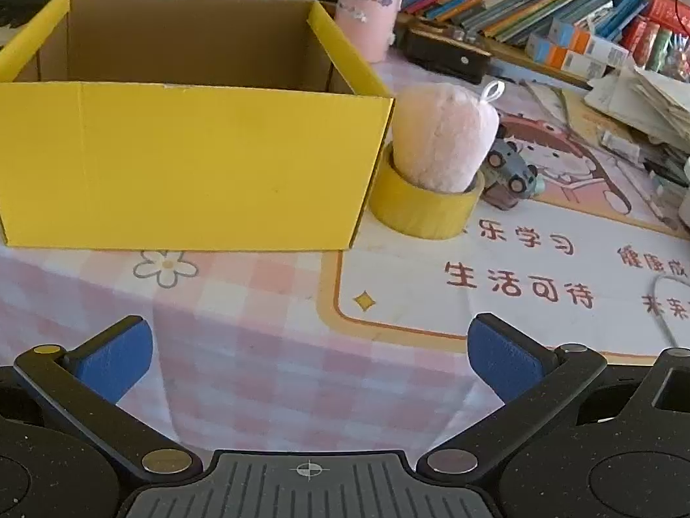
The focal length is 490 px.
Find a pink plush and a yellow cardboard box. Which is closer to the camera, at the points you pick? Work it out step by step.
Pink plush: at (445, 126), depth ≈ 32.4 cm
Yellow cardboard box: at (137, 121), depth ≈ 24.2 cm
Depths: 24.2 < 32.4
Closer: yellow cardboard box
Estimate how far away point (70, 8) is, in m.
0.375
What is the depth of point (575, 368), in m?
0.082
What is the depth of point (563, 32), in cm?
71.1
